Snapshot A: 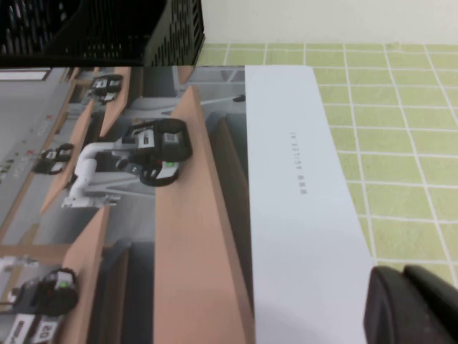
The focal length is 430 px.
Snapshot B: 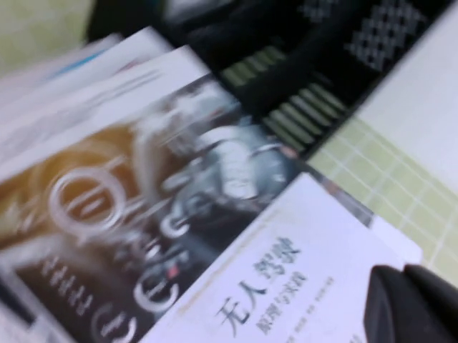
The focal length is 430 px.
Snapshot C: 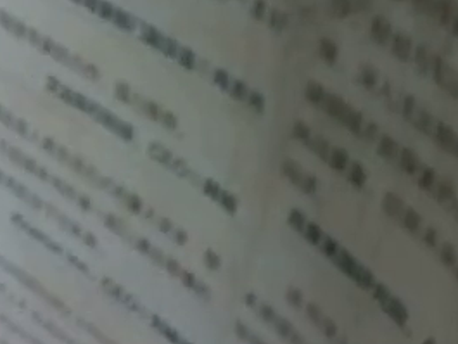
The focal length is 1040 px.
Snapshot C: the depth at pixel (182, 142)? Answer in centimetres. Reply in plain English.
The distance from the camera to pixel (182, 142) comes out to 13.7 centimetres.
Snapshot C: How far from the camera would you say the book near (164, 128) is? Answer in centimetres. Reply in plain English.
The estimated depth of the book near (164, 128) from the camera is 13.7 centimetres.
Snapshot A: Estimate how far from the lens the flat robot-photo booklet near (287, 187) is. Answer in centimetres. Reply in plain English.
The photo places the flat robot-photo booklet near (287, 187) at a depth of 18.9 centimetres.
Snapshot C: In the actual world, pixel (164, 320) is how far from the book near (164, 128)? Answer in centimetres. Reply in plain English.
The direct distance between pixel (164, 320) and the book near (164, 128) works out to 2.8 centimetres.
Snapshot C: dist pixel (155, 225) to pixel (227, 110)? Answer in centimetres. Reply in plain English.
As the crow flies, pixel (155, 225) to pixel (227, 110) is 2.1 centimetres.
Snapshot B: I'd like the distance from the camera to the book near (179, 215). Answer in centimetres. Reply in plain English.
The range from the camera to the book near (179, 215) is 24.6 centimetres.
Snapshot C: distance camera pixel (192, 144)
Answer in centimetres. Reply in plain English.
The camera sees pixel (192, 144) at a depth of 13.7 centimetres.
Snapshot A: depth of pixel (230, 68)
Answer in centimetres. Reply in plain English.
Pixel (230, 68) appears at a camera distance of 27.1 centimetres.
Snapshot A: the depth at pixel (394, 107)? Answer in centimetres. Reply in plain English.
The camera sees pixel (394, 107) at a depth of 41.2 centimetres.
